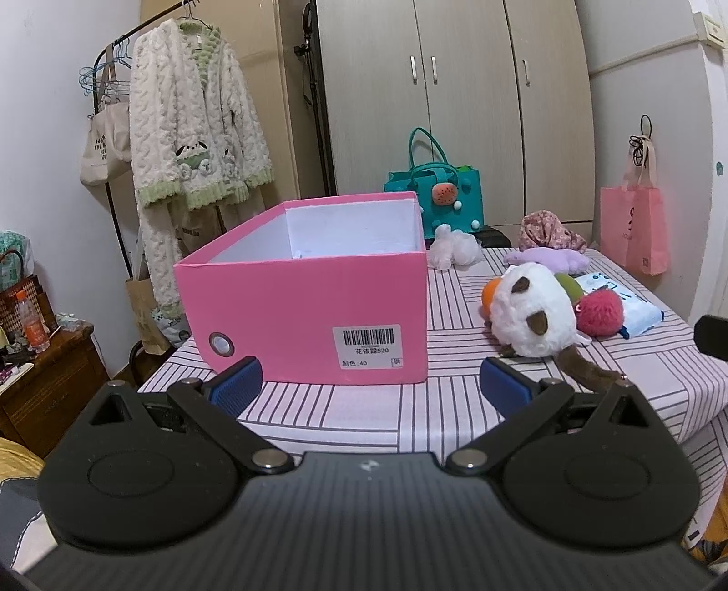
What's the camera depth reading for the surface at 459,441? roughly 201 millimetres
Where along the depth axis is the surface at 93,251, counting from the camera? roughly 1039 millimetres
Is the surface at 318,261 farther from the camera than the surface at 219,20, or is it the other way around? the surface at 219,20
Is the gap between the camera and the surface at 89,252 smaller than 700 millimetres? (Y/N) N
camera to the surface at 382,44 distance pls roughly 949 millimetres
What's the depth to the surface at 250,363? roughly 122 millimetres
